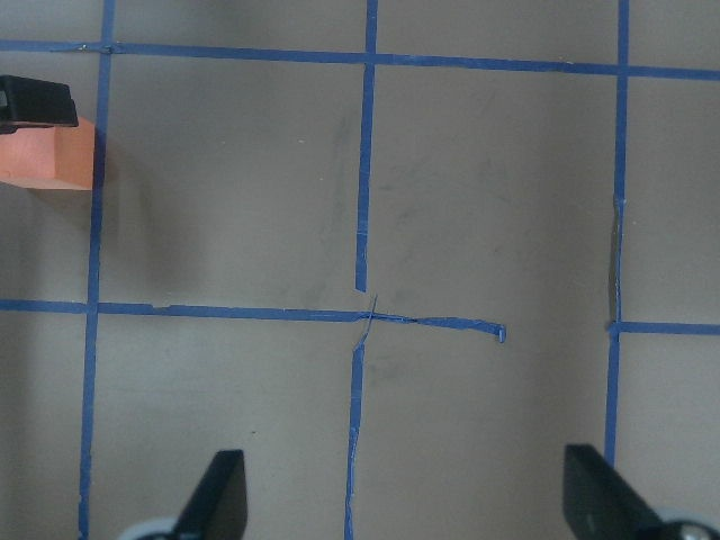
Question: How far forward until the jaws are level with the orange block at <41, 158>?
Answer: Around 26.9 cm to go.

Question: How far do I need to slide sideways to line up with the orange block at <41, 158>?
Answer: It comes to 27.2 cm left.

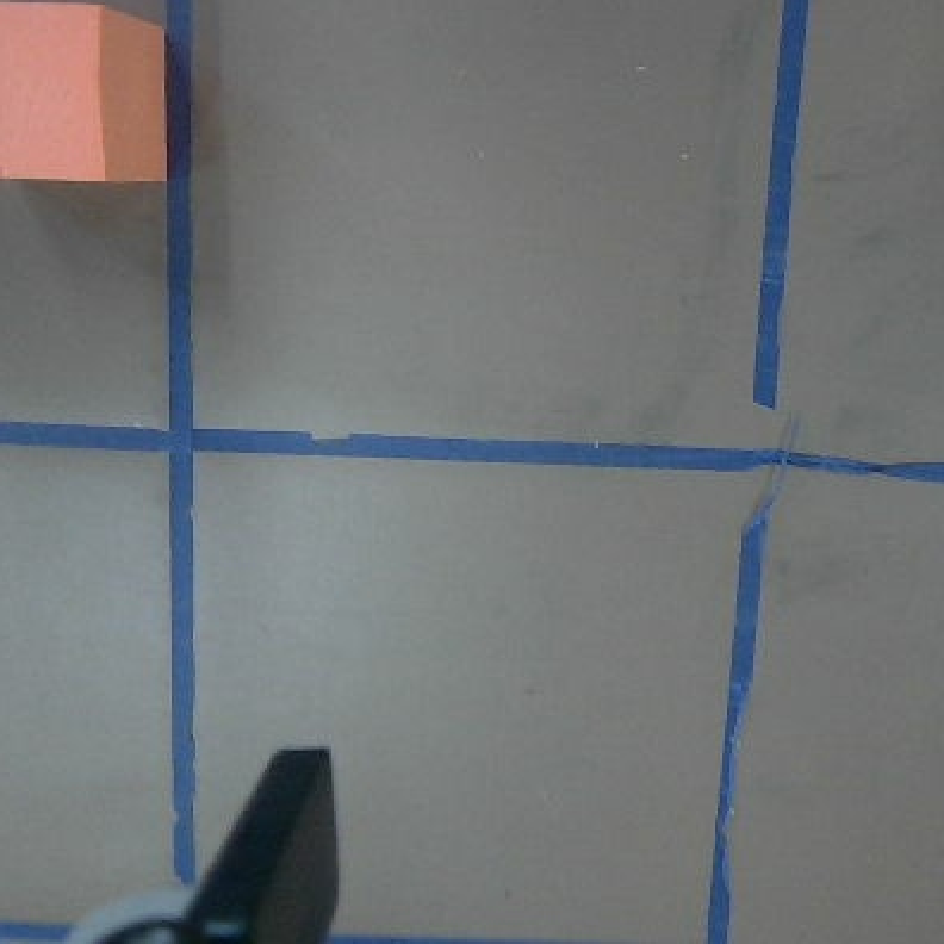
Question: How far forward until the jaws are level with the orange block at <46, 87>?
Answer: Around 23.6 cm to go.

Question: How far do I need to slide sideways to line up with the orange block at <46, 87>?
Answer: It comes to 19.4 cm left.

